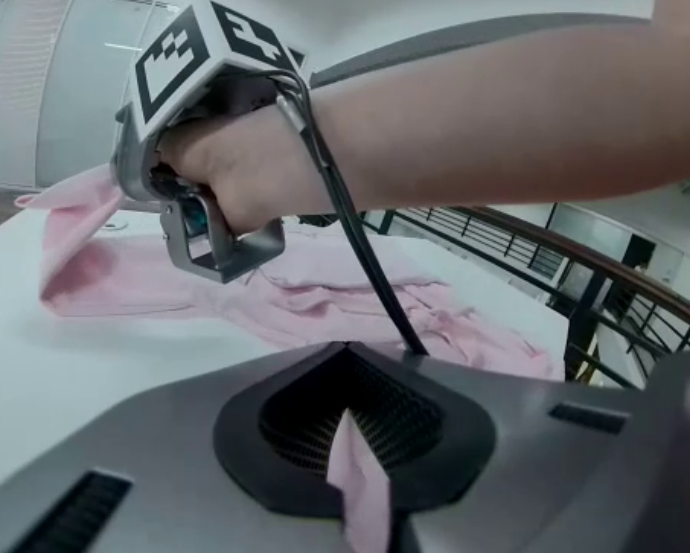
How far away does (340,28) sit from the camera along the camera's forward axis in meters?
1.86

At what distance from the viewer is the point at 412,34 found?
1134 mm

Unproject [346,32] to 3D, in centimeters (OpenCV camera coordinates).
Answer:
(2.7, -286.7, 176.5)

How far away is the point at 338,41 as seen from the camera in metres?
1.89

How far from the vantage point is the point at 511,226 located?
913 millimetres

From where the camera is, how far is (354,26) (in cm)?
165.1

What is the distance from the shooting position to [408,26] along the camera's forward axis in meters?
1.12

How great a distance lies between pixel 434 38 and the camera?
3.625 ft

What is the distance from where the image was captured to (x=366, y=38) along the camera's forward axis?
4.996ft

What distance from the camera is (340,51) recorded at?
187.3cm
